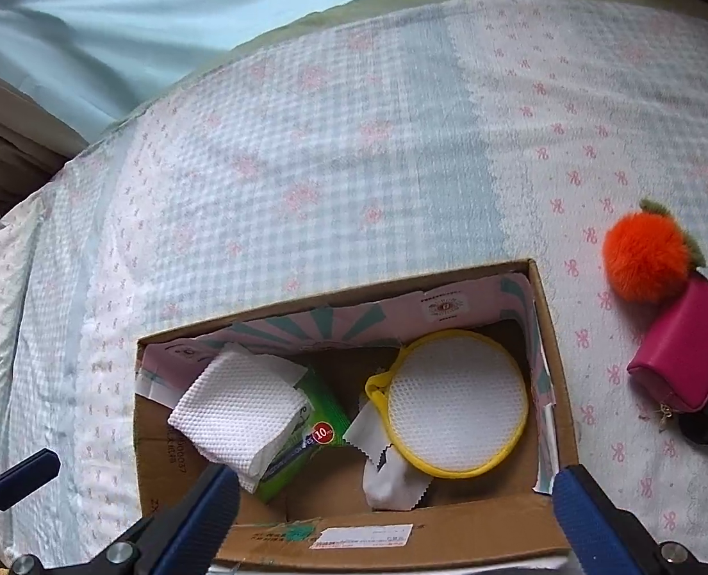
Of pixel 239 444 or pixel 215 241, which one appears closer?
pixel 239 444

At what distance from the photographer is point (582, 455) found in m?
0.24

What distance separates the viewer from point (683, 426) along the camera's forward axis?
0.688 feet

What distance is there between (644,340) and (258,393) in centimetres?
30.6

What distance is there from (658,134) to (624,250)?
19.2 centimetres

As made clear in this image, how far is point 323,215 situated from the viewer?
0.40 metres

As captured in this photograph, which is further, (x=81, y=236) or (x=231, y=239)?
(x=81, y=236)

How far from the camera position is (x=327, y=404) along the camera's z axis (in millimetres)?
306

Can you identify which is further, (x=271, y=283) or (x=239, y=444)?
(x=271, y=283)

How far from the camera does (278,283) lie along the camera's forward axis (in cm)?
39.5

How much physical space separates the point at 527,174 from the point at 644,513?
315 mm

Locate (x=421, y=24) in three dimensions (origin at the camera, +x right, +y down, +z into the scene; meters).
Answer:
(0.082, -0.385, 0.469)

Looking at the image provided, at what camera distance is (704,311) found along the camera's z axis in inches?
8.11

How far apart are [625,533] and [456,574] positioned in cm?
14.3

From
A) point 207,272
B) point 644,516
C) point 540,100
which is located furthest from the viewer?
point 207,272

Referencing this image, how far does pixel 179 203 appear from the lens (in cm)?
51.2

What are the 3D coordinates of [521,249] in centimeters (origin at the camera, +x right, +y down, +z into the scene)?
(14.2, -3.7, 31.8)

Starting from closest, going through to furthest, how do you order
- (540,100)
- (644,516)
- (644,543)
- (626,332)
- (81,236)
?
(644,543) < (644,516) < (626,332) < (540,100) < (81,236)

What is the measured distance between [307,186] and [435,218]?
0.15 m

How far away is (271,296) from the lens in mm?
393

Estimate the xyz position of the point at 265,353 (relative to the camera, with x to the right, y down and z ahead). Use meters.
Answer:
(-0.078, 0.056, 0.337)

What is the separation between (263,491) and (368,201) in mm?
287

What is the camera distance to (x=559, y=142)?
0.34 m
